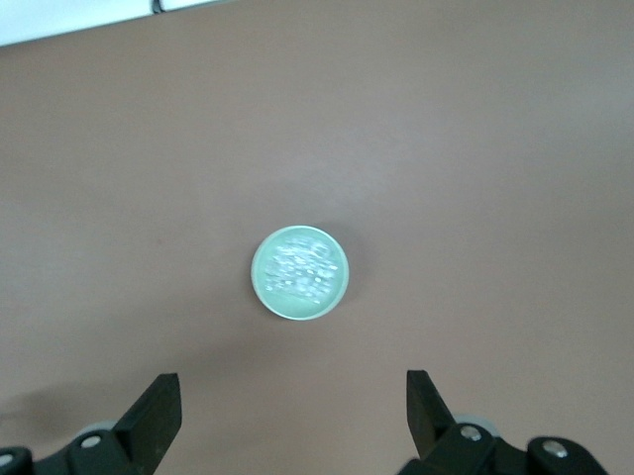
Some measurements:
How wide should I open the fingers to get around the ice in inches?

Probably around 4 inches.

